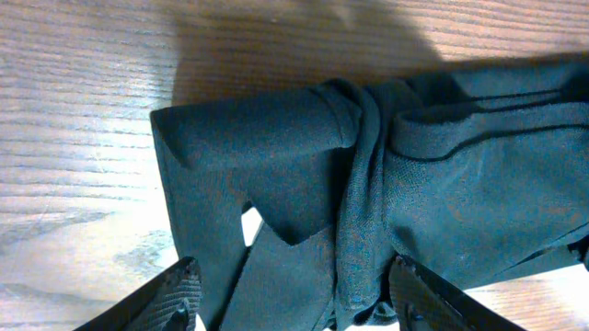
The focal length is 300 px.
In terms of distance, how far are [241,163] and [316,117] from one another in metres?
0.04

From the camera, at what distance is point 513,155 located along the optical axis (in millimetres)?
158

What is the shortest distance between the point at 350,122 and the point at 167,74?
0.09 m

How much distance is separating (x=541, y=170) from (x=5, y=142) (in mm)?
270

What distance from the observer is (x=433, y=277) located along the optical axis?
0.07m

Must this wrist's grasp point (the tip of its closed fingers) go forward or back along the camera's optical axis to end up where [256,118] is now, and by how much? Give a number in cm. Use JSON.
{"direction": "forward", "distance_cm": 2.0}

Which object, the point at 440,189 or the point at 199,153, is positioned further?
the point at 440,189

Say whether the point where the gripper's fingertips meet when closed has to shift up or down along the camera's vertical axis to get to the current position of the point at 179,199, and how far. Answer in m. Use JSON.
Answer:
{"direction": "up", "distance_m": 0.019}

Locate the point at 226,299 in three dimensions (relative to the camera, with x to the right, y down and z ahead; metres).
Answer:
(-0.037, 0.070, 0.156)

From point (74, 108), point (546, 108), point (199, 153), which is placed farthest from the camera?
point (546, 108)

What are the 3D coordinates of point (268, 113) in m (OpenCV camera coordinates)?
(-0.011, -0.021, 0.117)

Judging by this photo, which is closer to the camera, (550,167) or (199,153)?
(199,153)

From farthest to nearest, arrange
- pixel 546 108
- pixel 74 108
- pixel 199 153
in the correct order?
pixel 546 108 > pixel 74 108 > pixel 199 153

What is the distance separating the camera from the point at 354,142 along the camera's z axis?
0.13 m

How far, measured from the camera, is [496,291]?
10.02 inches

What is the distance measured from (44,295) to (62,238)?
4.4 cm

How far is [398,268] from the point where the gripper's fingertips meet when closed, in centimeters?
3.2

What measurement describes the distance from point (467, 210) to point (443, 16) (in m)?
0.10

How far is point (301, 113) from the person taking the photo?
0.392 ft

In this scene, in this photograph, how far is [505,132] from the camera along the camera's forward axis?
0.506 feet

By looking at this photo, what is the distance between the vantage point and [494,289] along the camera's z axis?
0.25 meters

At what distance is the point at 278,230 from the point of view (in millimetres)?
147

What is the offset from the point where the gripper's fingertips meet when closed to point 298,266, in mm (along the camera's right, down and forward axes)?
(2, 18, 59)

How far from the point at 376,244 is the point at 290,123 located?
76 mm

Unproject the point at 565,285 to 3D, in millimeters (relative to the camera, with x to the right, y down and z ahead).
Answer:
(245, 109, 270)

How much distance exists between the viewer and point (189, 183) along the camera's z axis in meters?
0.13

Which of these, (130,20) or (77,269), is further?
(77,269)
